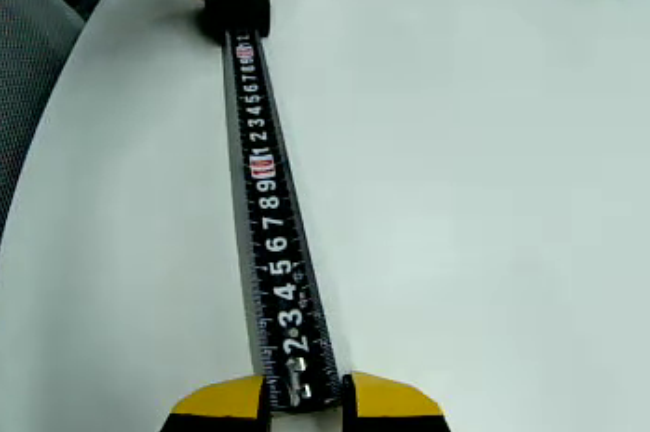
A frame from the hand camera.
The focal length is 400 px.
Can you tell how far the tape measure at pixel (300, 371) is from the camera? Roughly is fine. Looks like 0.12 meters.
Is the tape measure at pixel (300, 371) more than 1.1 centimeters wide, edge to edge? Yes
